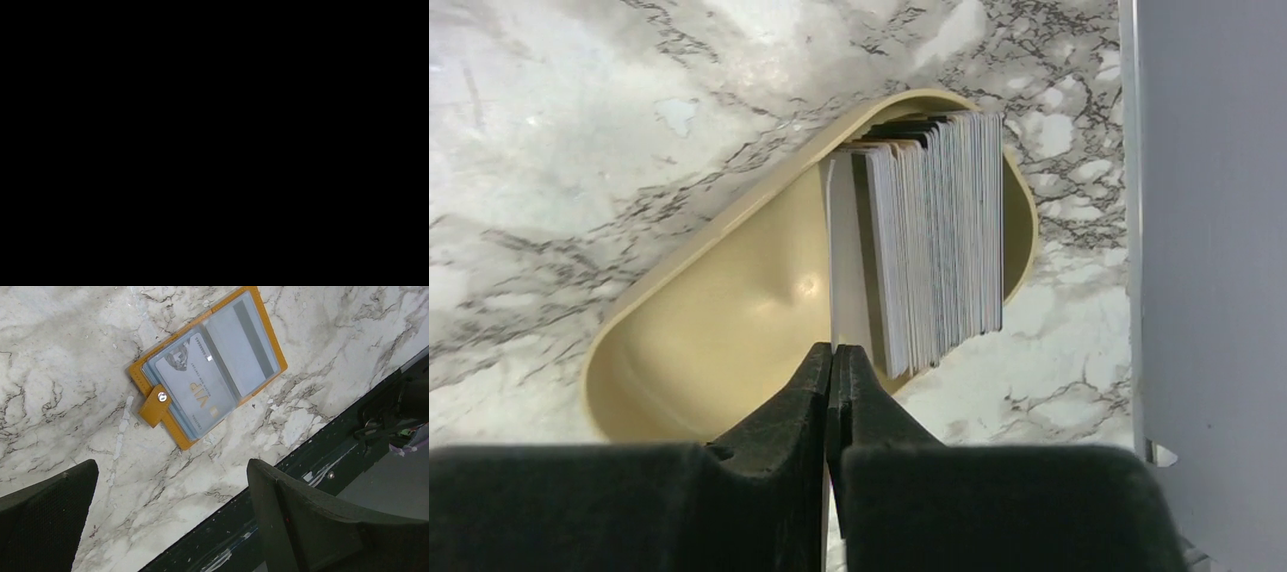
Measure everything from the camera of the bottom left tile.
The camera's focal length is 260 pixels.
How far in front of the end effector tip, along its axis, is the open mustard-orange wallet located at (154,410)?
Roughly 0.087 meters.
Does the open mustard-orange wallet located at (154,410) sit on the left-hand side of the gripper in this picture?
Yes
